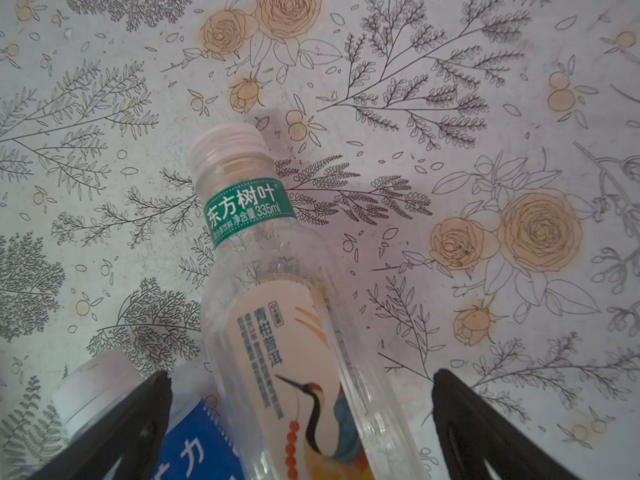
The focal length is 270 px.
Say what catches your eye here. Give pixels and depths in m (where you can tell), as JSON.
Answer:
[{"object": "blue-labelled bottle", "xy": [197, 449], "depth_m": 0.110}, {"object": "clear crane-labelled bottle", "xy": [276, 291]}]

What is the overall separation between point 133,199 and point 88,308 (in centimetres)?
6.8

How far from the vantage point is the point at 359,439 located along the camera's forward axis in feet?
0.28

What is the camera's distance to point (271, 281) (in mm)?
94

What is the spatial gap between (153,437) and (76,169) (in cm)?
16.1

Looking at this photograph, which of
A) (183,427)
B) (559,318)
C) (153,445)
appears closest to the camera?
(153,445)

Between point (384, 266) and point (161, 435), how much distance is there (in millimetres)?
117

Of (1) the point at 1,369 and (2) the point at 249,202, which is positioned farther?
(1) the point at 1,369

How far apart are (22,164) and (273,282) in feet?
0.65

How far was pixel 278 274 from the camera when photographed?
9.7 centimetres

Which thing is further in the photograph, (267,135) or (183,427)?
(267,135)

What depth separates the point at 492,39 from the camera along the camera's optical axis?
0.15 meters

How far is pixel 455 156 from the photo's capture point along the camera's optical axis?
0.15m

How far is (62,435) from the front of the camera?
0.504 feet

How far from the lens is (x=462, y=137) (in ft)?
0.49

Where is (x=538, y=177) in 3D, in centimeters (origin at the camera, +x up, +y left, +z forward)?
(3.0, -11.3, 14.7)

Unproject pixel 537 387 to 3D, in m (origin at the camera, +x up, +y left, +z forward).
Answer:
(-0.069, -0.108, 0.144)

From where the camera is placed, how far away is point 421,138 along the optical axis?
5.92 inches
